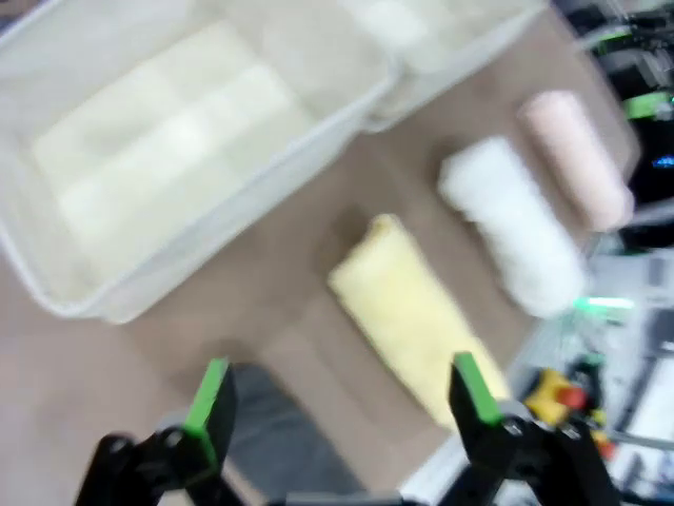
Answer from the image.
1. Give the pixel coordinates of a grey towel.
(284, 432)
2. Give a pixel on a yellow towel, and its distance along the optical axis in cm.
(411, 316), 31.2 cm
